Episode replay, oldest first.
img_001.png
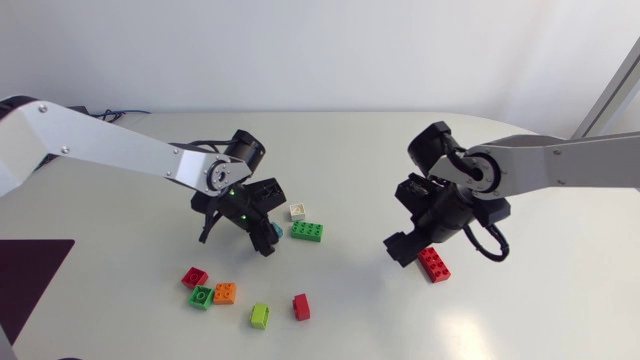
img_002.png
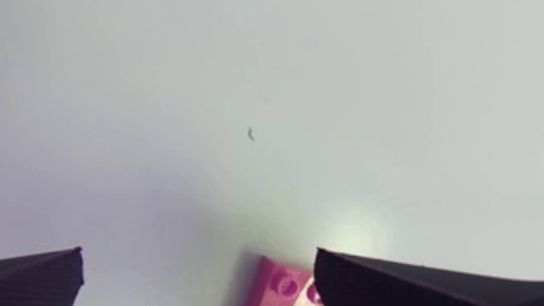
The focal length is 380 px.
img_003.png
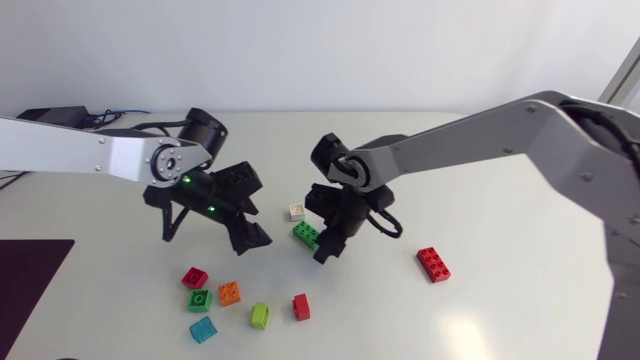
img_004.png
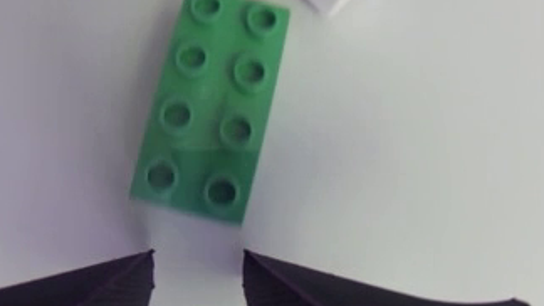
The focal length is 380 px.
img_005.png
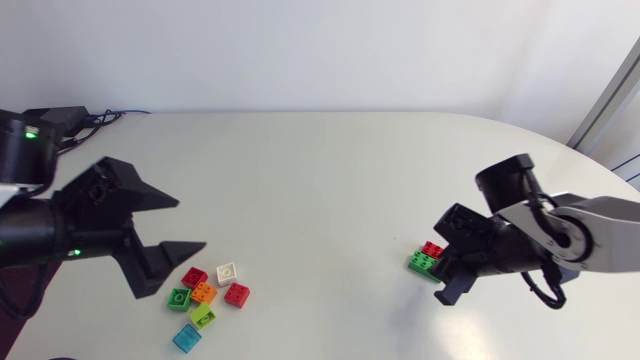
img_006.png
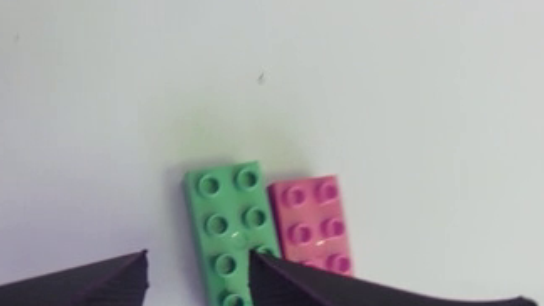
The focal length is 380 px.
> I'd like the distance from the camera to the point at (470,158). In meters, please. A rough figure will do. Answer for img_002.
about 0.20 m
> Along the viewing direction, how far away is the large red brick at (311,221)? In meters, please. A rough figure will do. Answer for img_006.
about 0.16 m
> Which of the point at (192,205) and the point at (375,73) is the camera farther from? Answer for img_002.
the point at (375,73)
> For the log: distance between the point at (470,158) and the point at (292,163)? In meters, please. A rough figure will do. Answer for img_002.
about 0.11 m
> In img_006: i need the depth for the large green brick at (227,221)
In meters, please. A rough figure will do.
about 0.15 m
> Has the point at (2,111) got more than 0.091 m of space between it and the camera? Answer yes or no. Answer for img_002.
yes
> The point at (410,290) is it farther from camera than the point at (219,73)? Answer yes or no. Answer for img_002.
no
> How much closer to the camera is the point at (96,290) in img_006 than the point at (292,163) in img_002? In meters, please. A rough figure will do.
0.11 m
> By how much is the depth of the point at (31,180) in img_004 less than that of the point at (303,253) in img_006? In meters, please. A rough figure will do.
0.05 m
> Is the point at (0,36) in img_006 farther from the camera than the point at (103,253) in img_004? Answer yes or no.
yes
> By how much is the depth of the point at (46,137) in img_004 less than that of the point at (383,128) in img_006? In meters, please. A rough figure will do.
0.10 m
